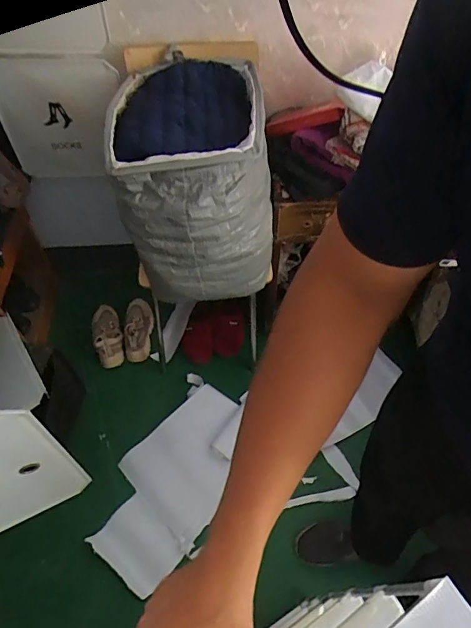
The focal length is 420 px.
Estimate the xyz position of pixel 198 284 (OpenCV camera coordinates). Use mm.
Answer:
(-95, -75, 1090)

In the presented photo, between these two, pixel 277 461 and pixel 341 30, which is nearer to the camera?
pixel 277 461

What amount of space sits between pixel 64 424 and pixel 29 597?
481 mm

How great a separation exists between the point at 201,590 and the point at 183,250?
78.4 cm

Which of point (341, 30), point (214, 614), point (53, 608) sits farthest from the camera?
point (53, 608)

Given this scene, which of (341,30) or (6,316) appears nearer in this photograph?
(341,30)

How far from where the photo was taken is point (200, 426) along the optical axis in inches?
53.97

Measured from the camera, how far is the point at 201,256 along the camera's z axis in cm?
100.5

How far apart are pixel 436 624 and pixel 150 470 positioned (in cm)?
106.6

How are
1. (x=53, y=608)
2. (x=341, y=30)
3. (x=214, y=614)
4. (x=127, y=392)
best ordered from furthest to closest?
(x=127, y=392)
(x=53, y=608)
(x=341, y=30)
(x=214, y=614)

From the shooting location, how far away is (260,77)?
111.2 cm

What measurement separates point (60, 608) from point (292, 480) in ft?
4.077

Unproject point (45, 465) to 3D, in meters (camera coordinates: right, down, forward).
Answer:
(-0.299, 0.238, 0.660)

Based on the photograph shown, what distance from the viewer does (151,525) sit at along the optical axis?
1.196 metres

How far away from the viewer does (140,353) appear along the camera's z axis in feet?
5.062

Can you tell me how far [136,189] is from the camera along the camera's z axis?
0.899 meters

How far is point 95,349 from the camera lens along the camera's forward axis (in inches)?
59.49

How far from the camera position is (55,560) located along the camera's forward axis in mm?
1261

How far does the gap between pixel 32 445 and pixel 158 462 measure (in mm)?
768

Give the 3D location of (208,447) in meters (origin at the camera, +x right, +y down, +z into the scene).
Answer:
(-0.087, 0.427, 1.342)

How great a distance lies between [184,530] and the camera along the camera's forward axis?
1.195 metres

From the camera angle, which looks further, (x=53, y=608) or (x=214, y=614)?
(x=53, y=608)

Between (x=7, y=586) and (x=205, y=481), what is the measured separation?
24.17 inches
